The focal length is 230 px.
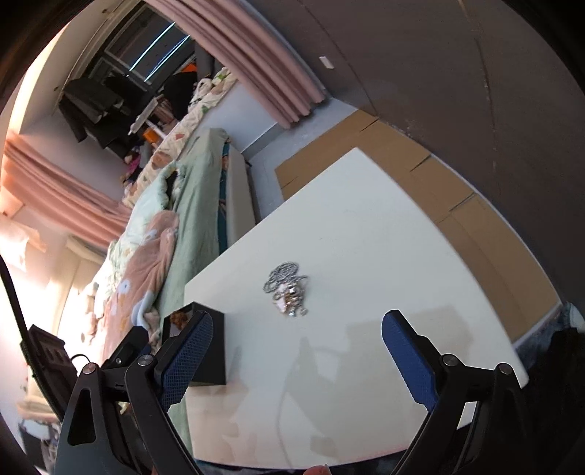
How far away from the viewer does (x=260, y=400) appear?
0.742 feet

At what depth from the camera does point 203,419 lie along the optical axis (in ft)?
0.850

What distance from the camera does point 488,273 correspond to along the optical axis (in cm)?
45.6

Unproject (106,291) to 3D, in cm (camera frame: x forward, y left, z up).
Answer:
(100.4, 116.7, -24.1)

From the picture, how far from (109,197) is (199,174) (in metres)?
1.521

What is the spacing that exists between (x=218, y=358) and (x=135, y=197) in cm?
198.7

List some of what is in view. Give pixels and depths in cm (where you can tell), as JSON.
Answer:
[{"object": "necklace", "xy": [288, 289]}, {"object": "box", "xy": [214, 351], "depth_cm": 28.6}]

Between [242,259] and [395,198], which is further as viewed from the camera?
[242,259]

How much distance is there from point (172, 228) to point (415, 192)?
0.866 metres

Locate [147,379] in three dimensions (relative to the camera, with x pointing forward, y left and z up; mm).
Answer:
(58, 53, -45)

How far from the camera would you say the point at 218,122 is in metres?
1.415

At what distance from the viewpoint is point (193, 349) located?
0.287 ft

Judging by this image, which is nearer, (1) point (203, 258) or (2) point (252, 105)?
(1) point (203, 258)

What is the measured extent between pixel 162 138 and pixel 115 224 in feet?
3.006

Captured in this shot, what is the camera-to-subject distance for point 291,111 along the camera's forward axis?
1.357m

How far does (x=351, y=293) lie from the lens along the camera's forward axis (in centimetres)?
22.5

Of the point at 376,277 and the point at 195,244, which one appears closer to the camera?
the point at 376,277

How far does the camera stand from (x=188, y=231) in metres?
0.631
